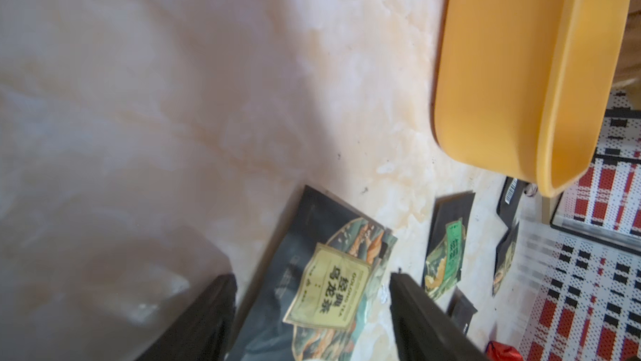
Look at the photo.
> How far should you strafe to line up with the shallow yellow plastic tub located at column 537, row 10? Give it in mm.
right 106
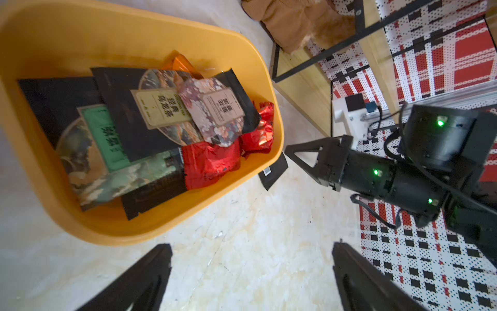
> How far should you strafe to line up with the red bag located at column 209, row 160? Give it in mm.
left 44
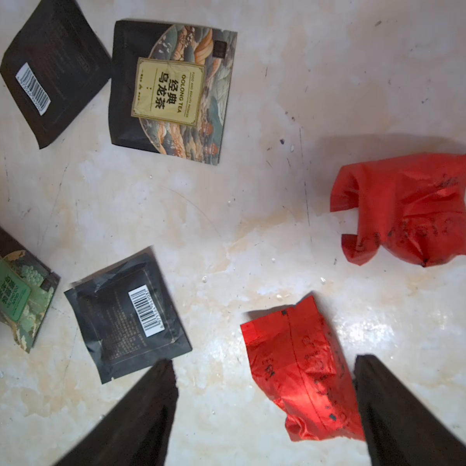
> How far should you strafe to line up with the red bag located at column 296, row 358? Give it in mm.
right 20
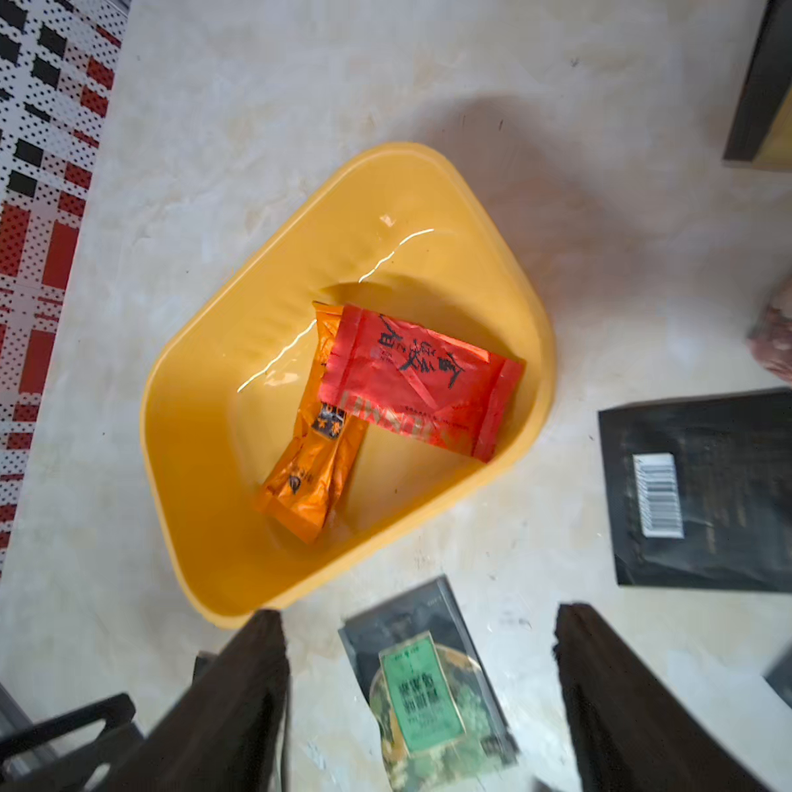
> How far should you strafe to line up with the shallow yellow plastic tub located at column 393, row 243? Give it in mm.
left 15
